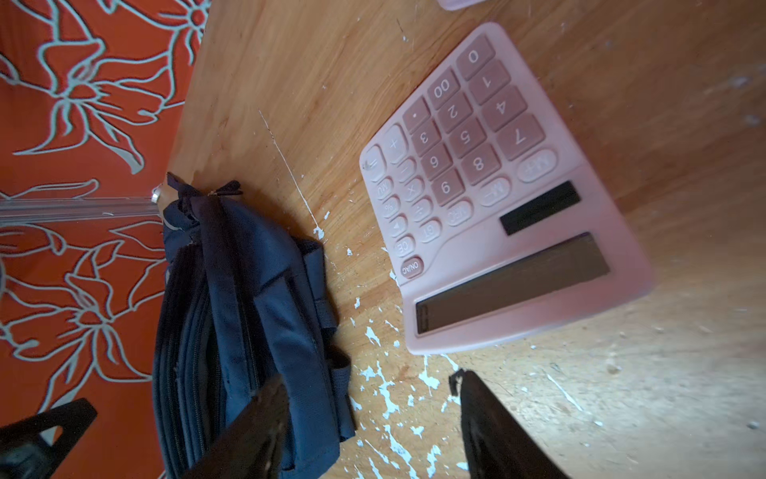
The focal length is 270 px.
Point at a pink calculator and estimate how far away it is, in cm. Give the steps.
Pixel: (497, 198)
Opposite edges: (406, 100), (543, 329)
Size in pixels = √((543 - 406)² + (329 - 100)²) = 267 px
True size ≈ 14.9 cm
Depth = focal length · true size / size in pixels = 270 · 14.9 / 267 = 15.1 cm
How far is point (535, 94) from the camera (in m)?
0.130
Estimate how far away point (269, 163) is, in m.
0.327
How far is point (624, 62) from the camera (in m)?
0.120
